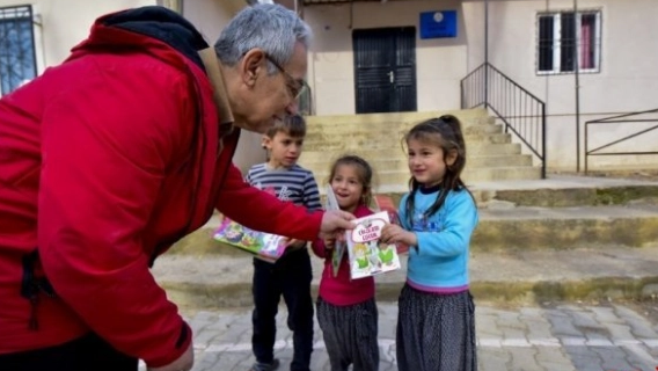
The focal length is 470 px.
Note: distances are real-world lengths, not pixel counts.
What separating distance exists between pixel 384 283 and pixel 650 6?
9463mm

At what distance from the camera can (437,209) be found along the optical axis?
1973 mm

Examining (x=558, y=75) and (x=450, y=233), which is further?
(x=558, y=75)

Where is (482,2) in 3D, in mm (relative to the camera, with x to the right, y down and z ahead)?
(3185, -3778, 9835)

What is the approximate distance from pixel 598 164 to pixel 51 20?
32.2 feet

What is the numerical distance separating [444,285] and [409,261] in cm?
21

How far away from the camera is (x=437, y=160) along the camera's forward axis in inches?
77.4

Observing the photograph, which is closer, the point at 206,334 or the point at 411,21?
the point at 206,334

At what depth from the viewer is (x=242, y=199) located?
1.83 m

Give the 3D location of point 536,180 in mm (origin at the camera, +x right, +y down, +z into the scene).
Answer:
(2858, -70, 6447)

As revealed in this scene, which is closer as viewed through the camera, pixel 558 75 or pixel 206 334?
pixel 206 334

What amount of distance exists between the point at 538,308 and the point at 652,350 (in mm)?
860

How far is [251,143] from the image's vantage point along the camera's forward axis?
28.1ft

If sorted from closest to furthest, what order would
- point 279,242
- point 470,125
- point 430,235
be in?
point 430,235 < point 279,242 < point 470,125

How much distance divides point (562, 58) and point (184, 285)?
9052 millimetres

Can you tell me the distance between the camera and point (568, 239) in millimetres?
4719

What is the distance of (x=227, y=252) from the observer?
4856 millimetres

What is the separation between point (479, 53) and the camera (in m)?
9.90

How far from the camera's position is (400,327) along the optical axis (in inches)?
86.2

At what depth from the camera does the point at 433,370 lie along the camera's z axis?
6.54 ft

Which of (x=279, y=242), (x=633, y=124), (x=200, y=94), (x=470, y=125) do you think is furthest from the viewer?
(x=633, y=124)

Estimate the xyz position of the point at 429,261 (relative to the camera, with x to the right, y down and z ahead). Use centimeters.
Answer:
(43, 33, 202)

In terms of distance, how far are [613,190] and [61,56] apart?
21.3ft
